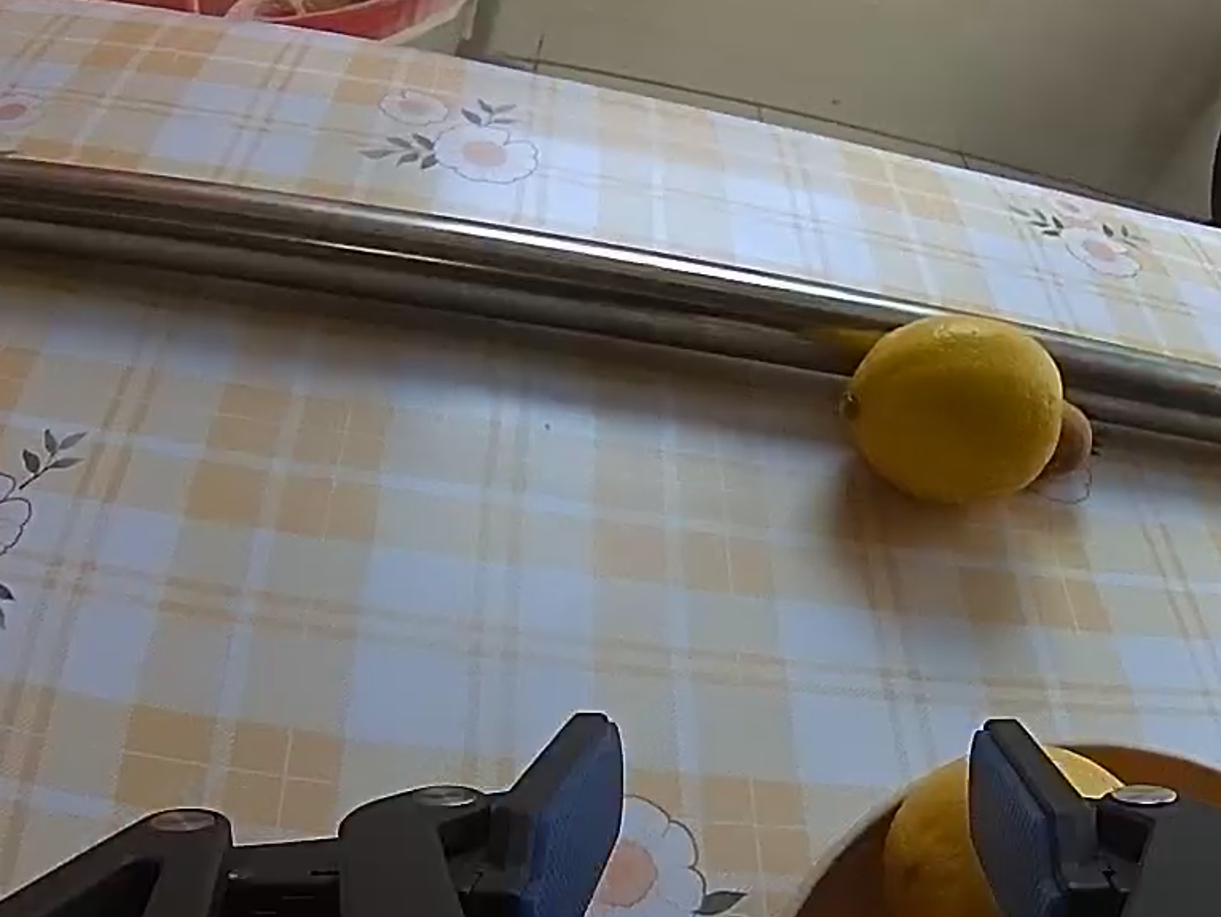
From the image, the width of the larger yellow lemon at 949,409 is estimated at 6.2 cm.
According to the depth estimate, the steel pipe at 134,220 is 30.0 cm from the camera.
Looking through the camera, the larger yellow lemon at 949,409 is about 32.5 cm away.
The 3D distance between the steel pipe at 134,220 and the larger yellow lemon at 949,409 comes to 23.9 cm.
